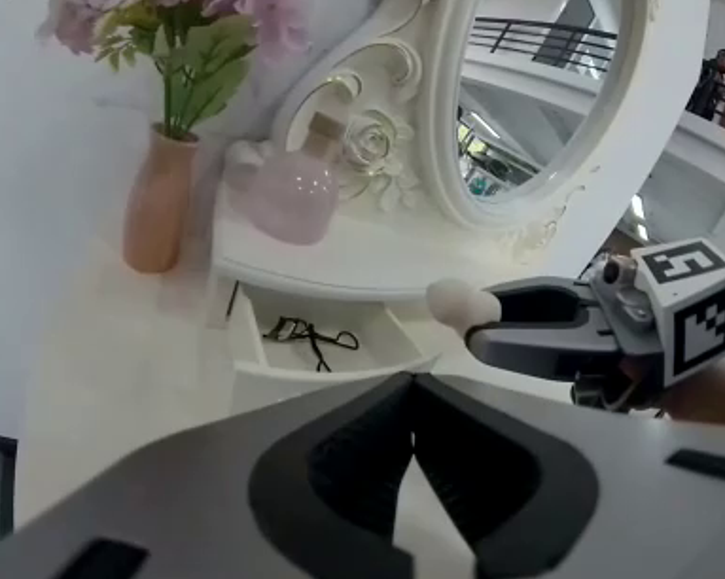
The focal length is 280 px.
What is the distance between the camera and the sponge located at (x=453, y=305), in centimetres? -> approx. 19.2 centimetres
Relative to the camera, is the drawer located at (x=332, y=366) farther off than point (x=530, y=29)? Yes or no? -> no
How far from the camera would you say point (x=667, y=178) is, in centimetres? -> approx. 207.5 centimetres
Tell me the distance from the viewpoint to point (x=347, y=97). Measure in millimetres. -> approx. 240 millimetres
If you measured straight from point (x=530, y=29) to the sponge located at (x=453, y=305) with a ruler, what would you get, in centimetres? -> approx. 547.3 centimetres
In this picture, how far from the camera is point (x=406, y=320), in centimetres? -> approx. 41.6 centimetres
